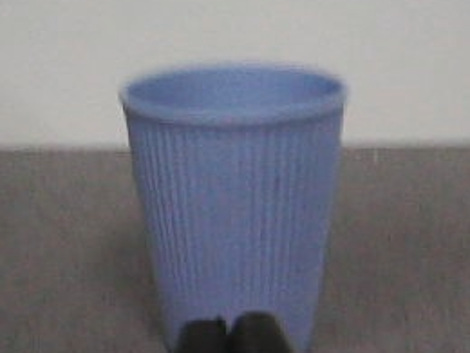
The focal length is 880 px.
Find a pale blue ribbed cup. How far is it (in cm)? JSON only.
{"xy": [234, 142], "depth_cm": 27.2}
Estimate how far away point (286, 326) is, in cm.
31.1
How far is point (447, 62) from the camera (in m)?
0.585
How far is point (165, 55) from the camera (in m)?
0.580
